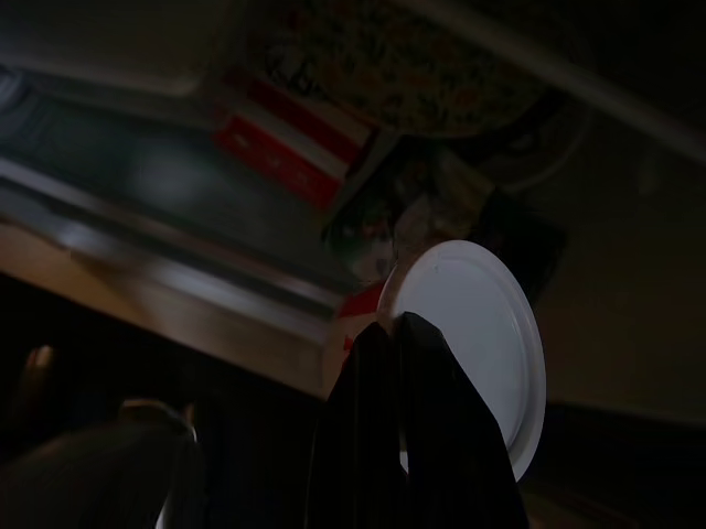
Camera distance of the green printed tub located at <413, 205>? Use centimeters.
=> 34.2 centimeters.
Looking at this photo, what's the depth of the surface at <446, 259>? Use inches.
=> 5.2 inches.
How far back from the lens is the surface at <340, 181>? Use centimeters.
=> 32.8 centimeters.
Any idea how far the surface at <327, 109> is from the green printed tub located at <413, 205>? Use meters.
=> 0.095 meters.
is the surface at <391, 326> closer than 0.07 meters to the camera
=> No.
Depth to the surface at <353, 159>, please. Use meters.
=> 0.324 meters.
